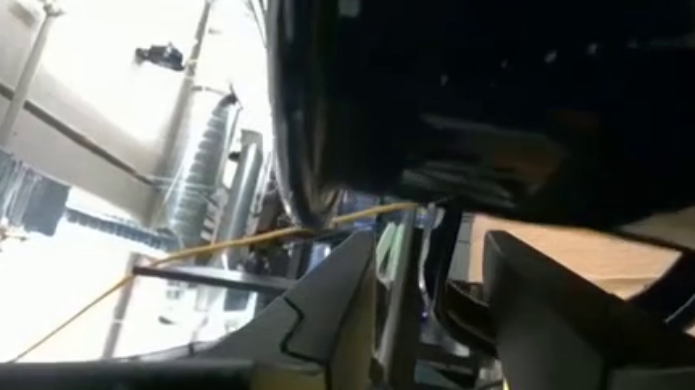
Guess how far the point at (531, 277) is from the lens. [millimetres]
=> 81 millimetres.
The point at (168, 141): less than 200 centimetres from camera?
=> No.
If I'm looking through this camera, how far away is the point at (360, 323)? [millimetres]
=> 82 millimetres.
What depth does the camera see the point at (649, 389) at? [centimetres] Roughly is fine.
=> 5 centimetres.
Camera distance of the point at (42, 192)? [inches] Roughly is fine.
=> 98 inches.
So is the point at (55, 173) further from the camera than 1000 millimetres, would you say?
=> Yes.
